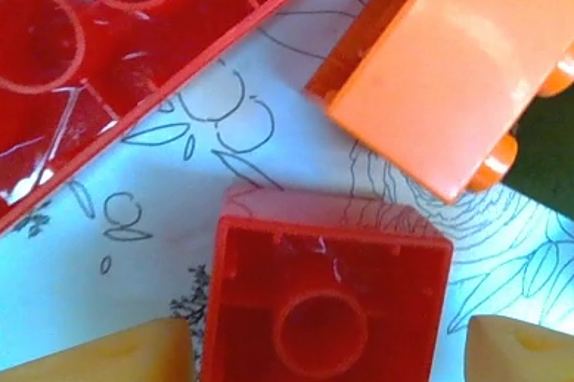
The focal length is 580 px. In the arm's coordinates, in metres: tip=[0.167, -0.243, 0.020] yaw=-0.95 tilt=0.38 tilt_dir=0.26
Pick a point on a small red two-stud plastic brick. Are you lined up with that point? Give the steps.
Small red two-stud plastic brick: pixel (317, 345)
Where the gripper would land: (330, 342)
Offset right in the picture ~ -0.004 m
Offset up in the picture ~ 0.007 m
Picture right, in the arm's axes = (cos(yaw), sin(yaw)) = (cos(-0.95), sin(-0.95)) = (0.582, -0.813)
Picture up, in the arm's axes = (-sin(yaw), cos(yaw)) = (0.813, 0.582)
Move = offset right * picture right + offset up * picture up = -0.004 * (0.582, -0.813) + 0.007 * (0.813, 0.582) = (0.003, 0.007) m
New position = tip + move = (0.167, -0.243) + (0.003, 0.007) = (0.170, -0.236) m
Distance to move = sqrt(0.003**2 + 0.007**2) = 0.008 m
Lined up (within 0.02 m)? 0.008 < 0.02, so yes
